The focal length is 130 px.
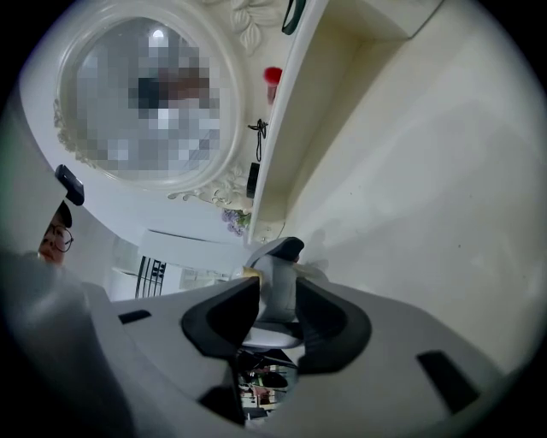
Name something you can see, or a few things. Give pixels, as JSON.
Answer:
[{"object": "cap", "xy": [276, 287]}]

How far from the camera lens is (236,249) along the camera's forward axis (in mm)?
1120

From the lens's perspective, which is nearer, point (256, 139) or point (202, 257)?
point (256, 139)

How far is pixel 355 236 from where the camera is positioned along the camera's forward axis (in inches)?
4.22

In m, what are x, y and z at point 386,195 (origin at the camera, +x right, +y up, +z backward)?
(0.085, 0.016, -0.079)

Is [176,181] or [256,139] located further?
[176,181]

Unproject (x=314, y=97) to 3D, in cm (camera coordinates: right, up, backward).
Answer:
(6.5, 19.6, -16.4)

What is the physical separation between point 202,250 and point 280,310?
3.856 feet

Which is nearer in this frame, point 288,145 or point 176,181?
point 288,145

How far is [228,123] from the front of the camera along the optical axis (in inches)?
7.85

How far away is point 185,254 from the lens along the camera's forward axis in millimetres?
989

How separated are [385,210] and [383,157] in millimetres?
45

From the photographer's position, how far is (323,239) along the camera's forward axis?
0.520 ft

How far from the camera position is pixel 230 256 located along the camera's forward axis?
42.52 inches

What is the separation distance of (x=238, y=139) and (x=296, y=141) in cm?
11.6

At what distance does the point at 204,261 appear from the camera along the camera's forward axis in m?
1.007

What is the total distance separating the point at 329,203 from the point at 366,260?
8.6cm

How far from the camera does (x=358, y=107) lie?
0.109 metres
